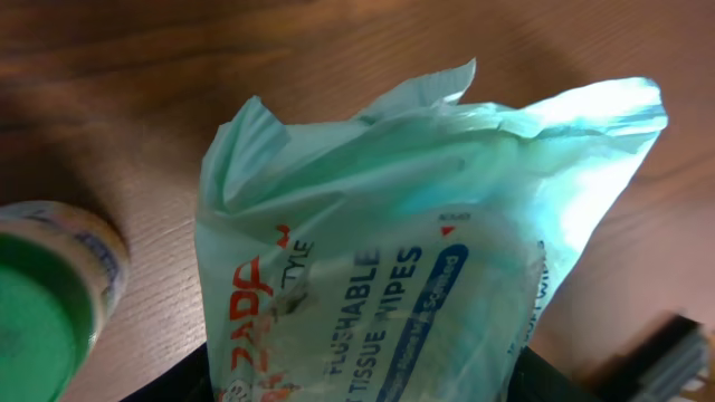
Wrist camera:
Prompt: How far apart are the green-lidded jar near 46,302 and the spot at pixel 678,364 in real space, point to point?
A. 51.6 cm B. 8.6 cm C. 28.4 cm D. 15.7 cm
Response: A

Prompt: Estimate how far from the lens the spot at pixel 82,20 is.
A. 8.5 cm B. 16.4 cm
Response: B

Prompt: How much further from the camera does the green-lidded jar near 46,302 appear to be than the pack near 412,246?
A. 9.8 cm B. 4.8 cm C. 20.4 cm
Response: B

